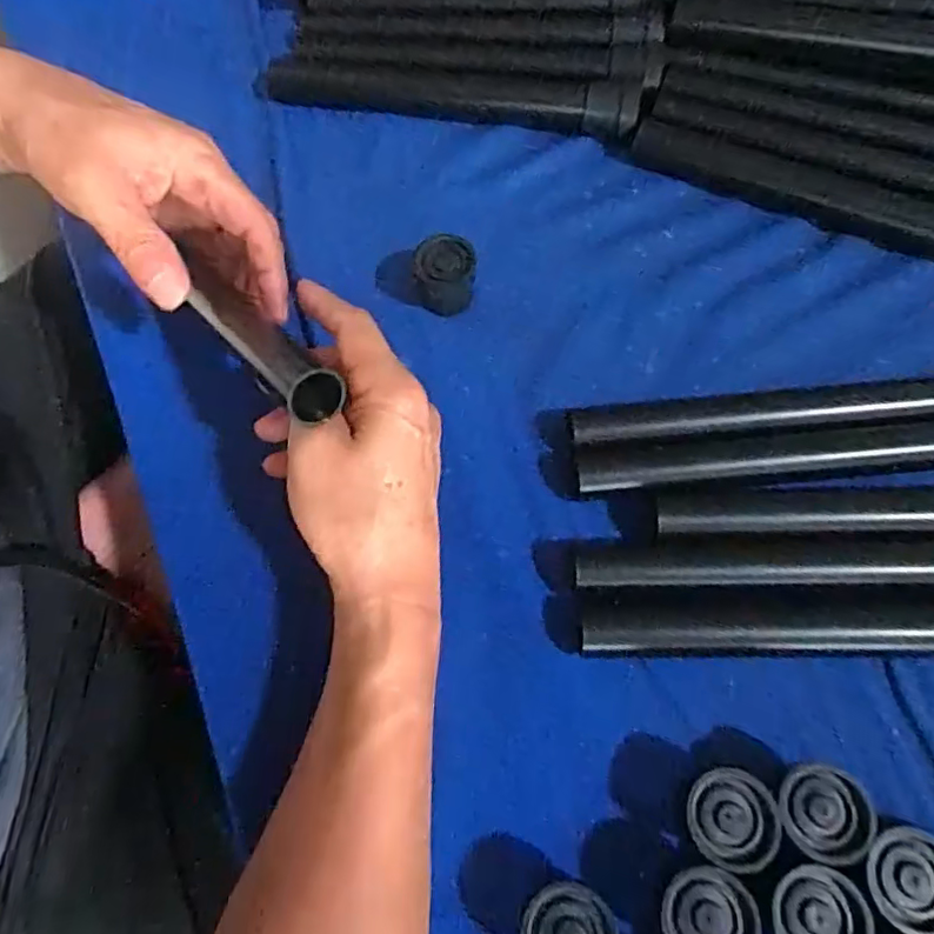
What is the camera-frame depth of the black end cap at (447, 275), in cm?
38.1
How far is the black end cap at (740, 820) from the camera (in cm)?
26.8
